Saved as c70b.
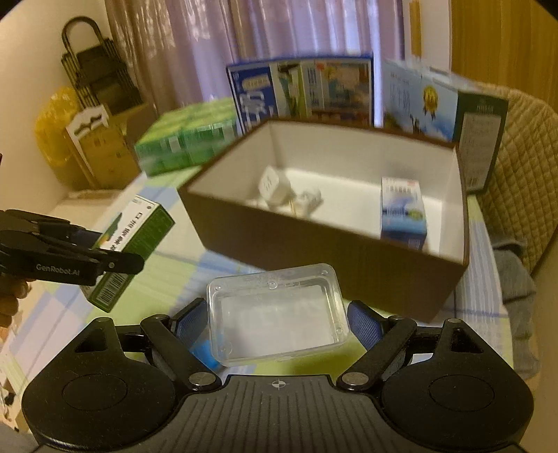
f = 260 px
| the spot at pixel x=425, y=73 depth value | 13.2 in |
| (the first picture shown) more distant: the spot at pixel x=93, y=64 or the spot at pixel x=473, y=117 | the spot at pixel x=93, y=64 |
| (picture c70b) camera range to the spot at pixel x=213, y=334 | 5.9 in |
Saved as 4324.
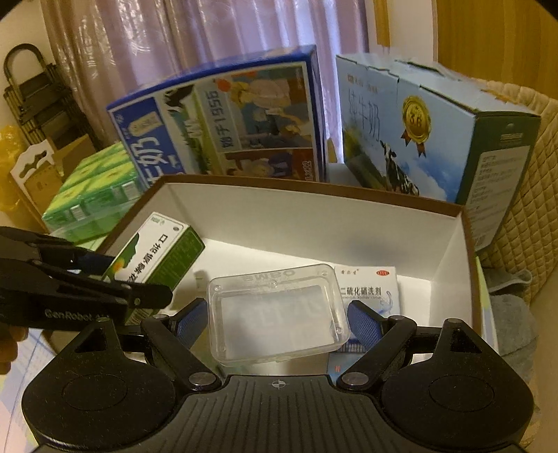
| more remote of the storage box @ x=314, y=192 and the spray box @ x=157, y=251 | the storage box |
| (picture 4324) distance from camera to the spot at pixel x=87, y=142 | 35.8 in |
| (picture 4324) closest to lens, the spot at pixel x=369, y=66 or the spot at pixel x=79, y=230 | the spot at pixel x=369, y=66 |
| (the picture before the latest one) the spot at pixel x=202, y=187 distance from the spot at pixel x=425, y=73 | 17.0 in |
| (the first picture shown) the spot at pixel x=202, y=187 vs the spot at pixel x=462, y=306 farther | the spot at pixel x=202, y=187 |
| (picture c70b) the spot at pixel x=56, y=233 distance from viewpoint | 7.4 in |
